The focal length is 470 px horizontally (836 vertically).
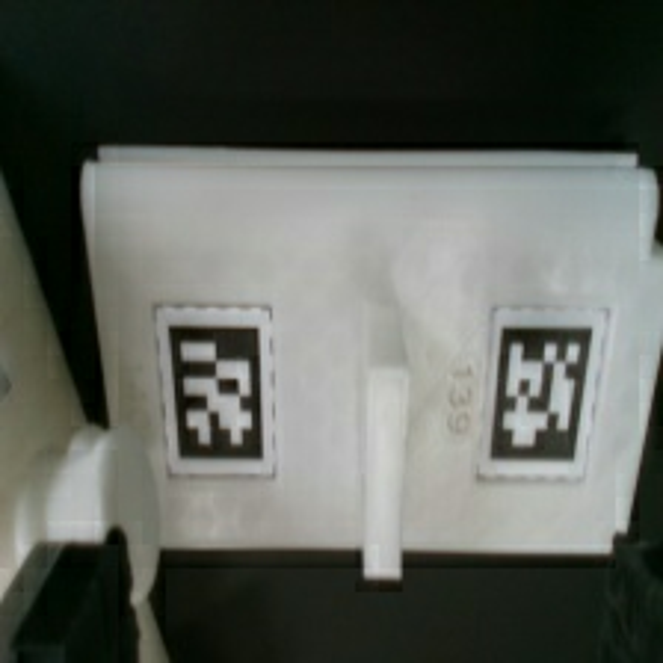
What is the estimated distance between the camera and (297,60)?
0.105 meters

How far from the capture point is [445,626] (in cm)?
14.4

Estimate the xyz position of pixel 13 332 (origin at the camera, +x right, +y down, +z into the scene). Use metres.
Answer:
(-0.073, 0.001, 0.106)

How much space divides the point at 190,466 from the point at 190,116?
0.046m

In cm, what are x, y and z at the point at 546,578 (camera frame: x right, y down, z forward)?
(6.2, 4.2, 13.9)

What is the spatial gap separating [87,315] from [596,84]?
126 millimetres

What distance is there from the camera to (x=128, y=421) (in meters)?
0.109

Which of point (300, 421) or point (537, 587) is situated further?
point (537, 587)

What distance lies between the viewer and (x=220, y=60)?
0.105 metres

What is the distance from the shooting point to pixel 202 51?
104 mm

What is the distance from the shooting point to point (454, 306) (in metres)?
0.103

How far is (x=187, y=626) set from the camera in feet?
0.472

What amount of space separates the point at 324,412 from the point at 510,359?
4.3 centimetres

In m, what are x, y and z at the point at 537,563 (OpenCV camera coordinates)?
(0.059, 0.039, 0.137)

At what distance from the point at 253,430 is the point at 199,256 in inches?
1.03

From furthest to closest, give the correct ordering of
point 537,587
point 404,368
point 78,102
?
1. point 537,587
2. point 78,102
3. point 404,368

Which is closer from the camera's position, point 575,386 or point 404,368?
point 404,368

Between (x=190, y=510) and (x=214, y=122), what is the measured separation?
0.053 metres

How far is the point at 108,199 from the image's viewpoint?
0.098m

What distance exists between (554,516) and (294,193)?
0.254ft

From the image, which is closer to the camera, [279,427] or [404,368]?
[404,368]

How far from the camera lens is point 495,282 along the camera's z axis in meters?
0.101

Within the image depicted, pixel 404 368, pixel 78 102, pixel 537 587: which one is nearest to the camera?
pixel 404 368
